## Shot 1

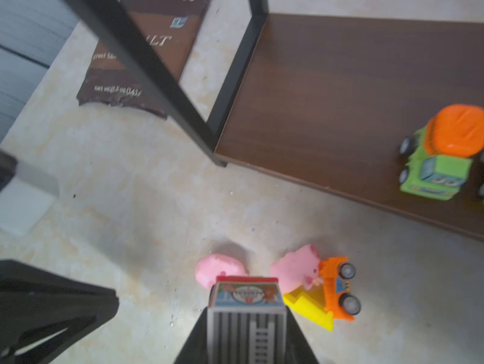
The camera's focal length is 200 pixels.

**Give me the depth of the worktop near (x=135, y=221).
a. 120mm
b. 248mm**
b

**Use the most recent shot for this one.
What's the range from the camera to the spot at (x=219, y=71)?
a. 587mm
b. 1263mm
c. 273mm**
c

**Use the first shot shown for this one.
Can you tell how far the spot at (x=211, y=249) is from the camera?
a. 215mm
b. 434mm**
a

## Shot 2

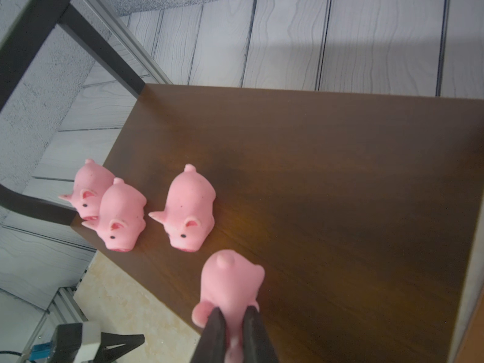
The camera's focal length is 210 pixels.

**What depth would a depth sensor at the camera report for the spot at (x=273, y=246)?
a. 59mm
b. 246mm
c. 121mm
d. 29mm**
c

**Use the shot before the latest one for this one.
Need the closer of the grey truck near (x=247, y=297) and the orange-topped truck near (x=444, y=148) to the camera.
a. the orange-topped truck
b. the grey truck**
b

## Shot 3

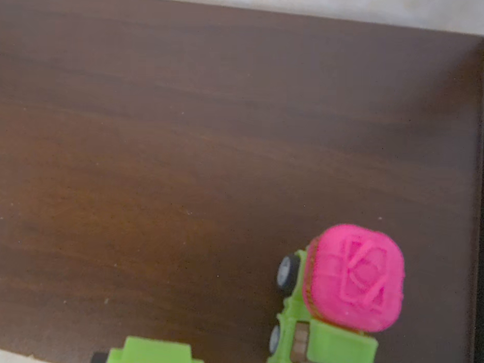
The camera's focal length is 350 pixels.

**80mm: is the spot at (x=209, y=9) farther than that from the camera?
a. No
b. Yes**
b

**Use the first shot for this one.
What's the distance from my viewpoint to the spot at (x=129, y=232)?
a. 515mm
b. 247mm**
b

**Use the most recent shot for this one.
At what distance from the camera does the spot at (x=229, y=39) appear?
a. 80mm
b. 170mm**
b

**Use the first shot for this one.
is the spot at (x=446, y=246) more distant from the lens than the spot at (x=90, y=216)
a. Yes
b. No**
b

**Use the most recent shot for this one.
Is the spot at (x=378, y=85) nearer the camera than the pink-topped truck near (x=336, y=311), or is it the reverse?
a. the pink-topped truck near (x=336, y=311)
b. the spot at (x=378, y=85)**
a

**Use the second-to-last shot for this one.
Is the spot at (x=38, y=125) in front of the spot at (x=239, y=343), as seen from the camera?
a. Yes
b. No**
b

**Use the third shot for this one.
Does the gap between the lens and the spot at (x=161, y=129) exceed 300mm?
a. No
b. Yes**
a

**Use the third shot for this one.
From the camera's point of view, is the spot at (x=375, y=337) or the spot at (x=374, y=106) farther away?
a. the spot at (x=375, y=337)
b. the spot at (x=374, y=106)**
b

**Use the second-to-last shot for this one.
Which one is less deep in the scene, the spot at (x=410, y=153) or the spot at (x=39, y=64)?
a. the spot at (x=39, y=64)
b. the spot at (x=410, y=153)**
b

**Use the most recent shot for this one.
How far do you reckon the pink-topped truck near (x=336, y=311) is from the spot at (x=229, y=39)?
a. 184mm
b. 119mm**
b

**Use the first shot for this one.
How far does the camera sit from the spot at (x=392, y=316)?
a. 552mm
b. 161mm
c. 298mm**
b

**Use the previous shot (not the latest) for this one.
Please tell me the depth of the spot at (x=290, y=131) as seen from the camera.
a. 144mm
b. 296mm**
a

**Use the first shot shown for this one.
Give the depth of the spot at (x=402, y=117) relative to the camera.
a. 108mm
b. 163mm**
b

